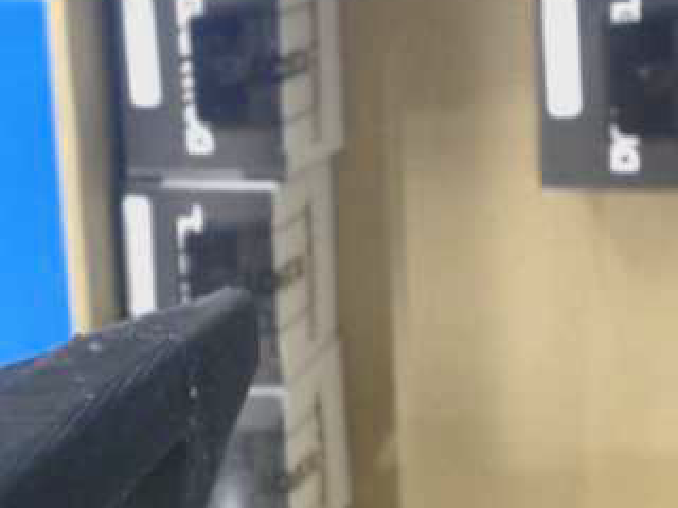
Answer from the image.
Input: What distance is the point at (357, 422) from the camera at (m)?
Output: Approximately 0.452 m.
Input: Does the camera see the point at (34, 62) at a greater distance than the point at (128, 75)?
Output: Yep.
Input: I'd like the distance from the camera to the point at (524, 227). In m, please.
Output: The point at (524, 227) sits about 0.421 m away.
Input: Please report the distance between the lens and the point at (450, 398). In m, please.
Output: 0.441 m.
Input: What is the distance between the point at (128, 75) and the point at (357, 422), measured point to point (m)?
Output: Looks like 0.138 m.
